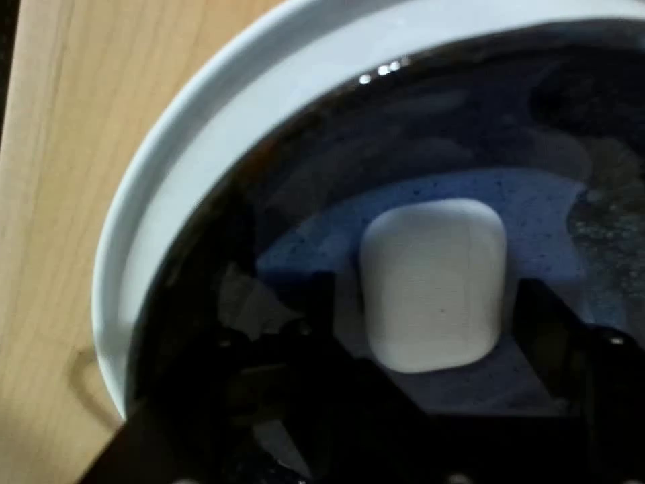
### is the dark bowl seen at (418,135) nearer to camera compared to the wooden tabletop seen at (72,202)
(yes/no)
Yes.

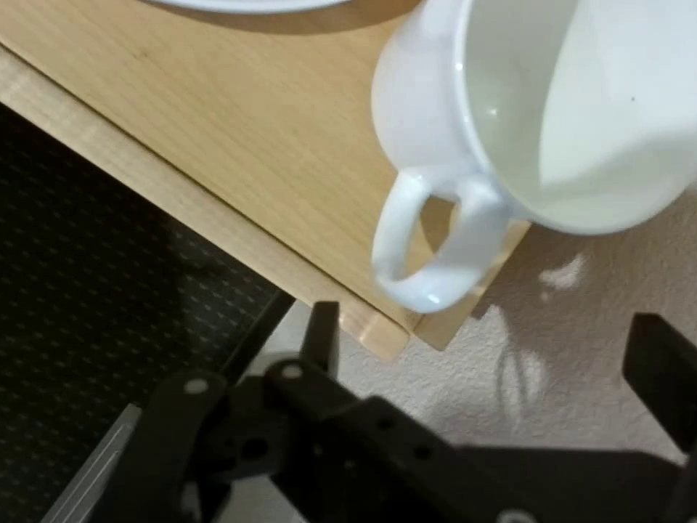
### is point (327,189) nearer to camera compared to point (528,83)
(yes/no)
No.

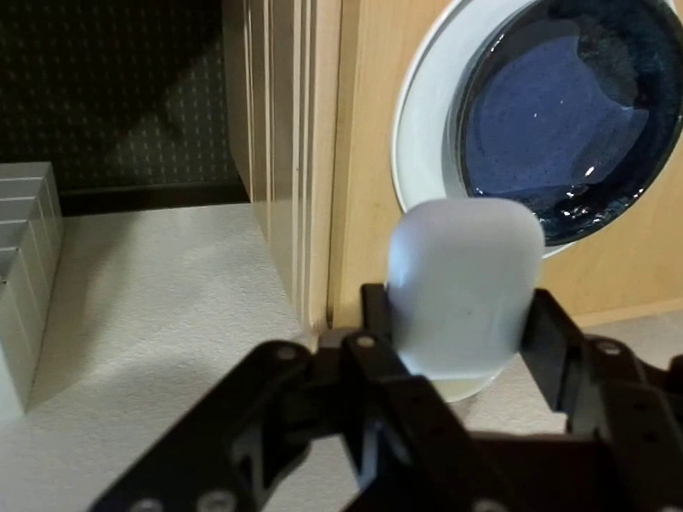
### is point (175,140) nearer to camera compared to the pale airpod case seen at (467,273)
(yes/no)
No.

